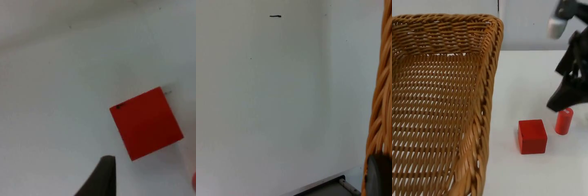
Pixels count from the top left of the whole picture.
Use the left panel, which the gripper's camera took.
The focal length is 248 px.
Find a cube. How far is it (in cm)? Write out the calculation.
Pixel: (146, 123)
Edges: (136, 96), (158, 149)
Span in pixels = √((158 − 136)² + (149 − 96)²) = 57 px
True span ≈ 4.9 cm
Depth = focal length × true span ÷ span in pixels = 248 × 4.9 ÷ 57 = 21.3 cm
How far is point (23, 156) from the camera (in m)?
0.258
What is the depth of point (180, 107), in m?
0.265
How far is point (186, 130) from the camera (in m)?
0.262
